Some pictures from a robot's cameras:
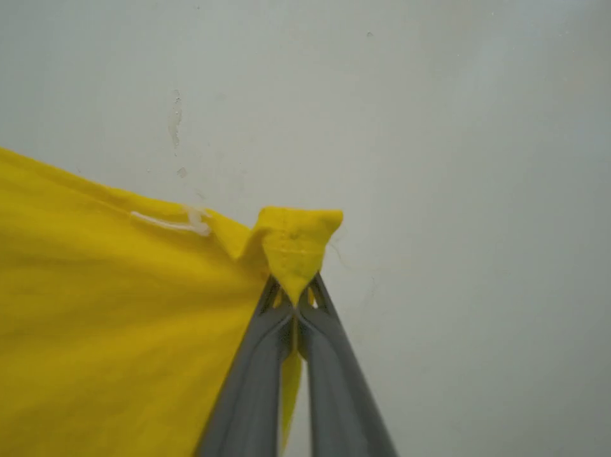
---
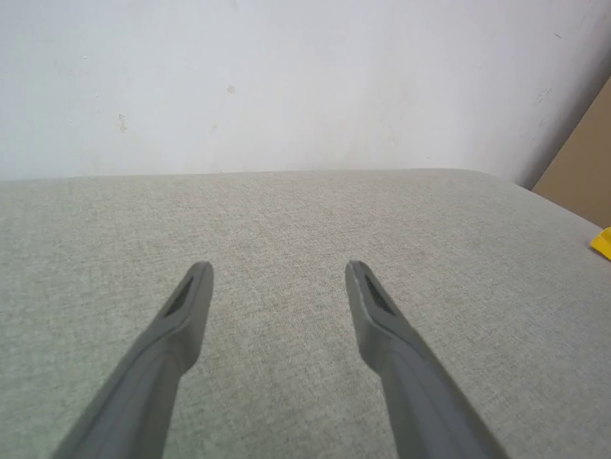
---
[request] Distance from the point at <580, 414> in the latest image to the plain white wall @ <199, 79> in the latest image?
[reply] Approximately 436 mm
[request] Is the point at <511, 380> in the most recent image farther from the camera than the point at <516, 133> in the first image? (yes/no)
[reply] No
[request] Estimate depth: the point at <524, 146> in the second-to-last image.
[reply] Approximately 343 mm
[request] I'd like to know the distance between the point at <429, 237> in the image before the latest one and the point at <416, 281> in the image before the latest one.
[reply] Approximately 46 mm
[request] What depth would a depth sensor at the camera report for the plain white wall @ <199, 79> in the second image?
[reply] Approximately 387 mm
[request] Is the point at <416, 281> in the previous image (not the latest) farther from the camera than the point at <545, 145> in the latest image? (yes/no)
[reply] No
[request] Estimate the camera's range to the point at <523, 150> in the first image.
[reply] Approximately 342 mm
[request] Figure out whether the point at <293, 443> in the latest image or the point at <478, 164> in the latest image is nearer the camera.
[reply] The point at <293, 443> in the latest image
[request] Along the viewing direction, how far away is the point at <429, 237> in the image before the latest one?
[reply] Approximately 320 mm
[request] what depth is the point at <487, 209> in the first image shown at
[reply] Approximately 329 mm
